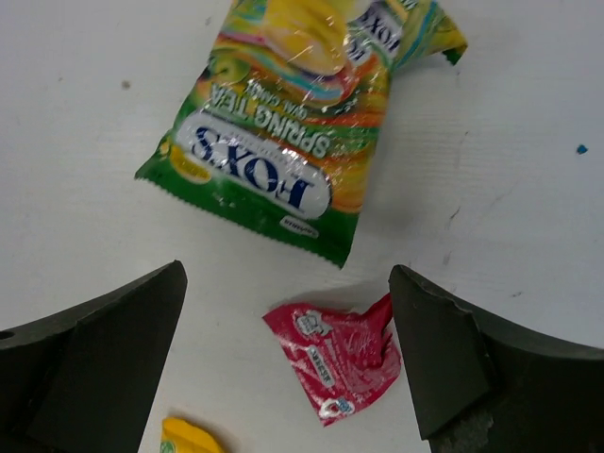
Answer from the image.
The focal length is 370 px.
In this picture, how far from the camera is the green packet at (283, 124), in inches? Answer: 7.5 inches
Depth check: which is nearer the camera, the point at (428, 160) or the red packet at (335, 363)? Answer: the point at (428, 160)
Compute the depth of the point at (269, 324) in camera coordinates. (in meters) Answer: 0.255 meters
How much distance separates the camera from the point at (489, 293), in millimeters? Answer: 222 millimeters
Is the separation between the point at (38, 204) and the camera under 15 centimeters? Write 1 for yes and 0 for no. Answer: 0
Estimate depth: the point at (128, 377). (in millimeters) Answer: 102 millimeters
